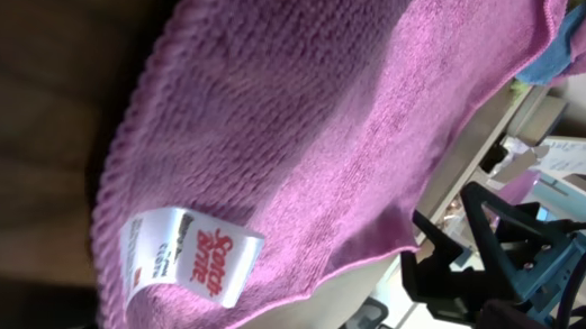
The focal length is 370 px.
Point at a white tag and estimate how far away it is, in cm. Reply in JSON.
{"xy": [186, 249], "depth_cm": 8.3}
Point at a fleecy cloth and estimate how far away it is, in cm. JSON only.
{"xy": [314, 87], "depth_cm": 8.3}
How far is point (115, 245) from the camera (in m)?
0.06
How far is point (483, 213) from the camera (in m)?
0.24
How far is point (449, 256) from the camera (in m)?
0.33
